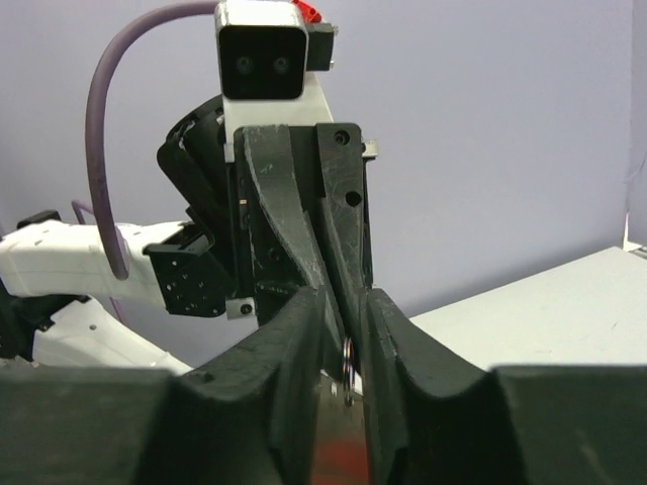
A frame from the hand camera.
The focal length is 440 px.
In camera coordinates, the spot at pixel x=282, y=179 has a depth of 195mm.
The distance from the camera to the spot at pixel x=92, y=340 is 442mm.
A straight line from the spot at pixel x=92, y=340 to the spot at pixel x=7, y=73 would be 356mm long.
